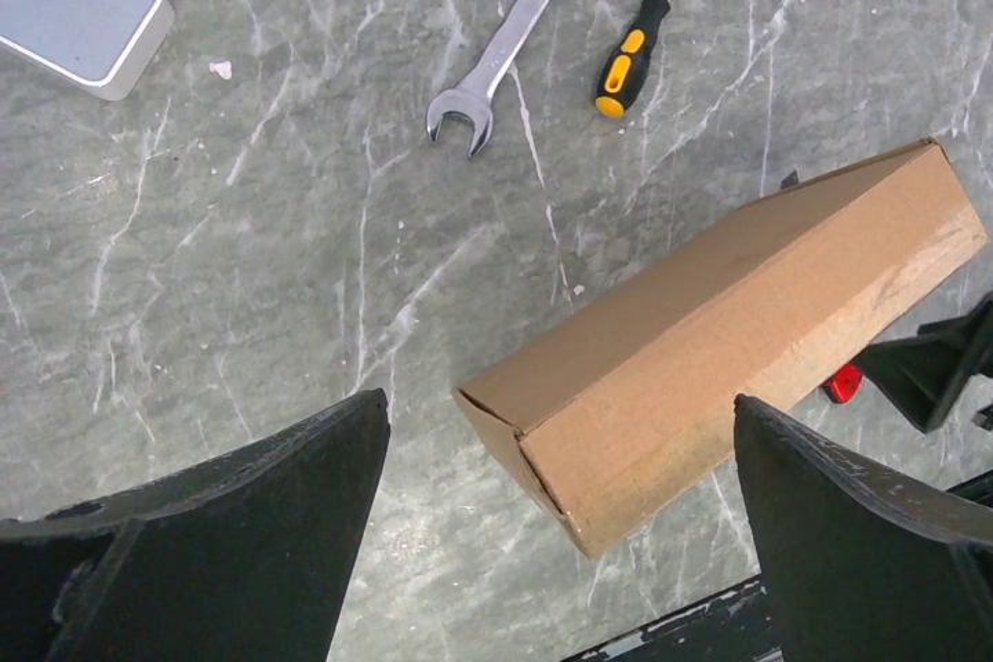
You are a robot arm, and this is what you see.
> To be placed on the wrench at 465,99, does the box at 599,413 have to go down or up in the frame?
up
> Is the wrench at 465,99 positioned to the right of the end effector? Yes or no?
No.
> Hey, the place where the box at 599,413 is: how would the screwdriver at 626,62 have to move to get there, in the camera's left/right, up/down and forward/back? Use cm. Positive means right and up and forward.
-2.4, -21.9, -17.2
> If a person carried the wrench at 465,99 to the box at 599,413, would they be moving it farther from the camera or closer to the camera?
closer
